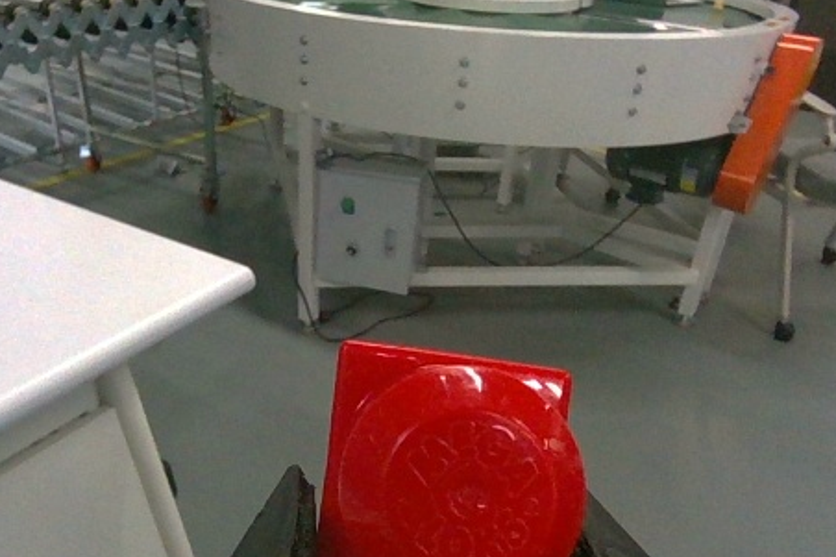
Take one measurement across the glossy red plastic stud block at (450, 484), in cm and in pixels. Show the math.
True size ≈ 2.9 cm
Opposite edges: (328, 469), (583, 502)
Size in the image = √((583 - 328)² + (502 - 469)²) = 257 px
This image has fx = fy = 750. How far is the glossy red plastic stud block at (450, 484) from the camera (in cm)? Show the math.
Depth = focal length × true size / size in the image = 750 × 2.9 / 257 = 8.5 cm
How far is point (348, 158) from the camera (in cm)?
187.6
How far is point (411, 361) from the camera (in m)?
0.093
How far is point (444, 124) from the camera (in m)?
1.621
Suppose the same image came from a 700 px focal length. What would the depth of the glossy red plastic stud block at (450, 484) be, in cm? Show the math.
Depth = focal length × true size / size in the image = 700 × 2.9 / 257 = 7.9 cm
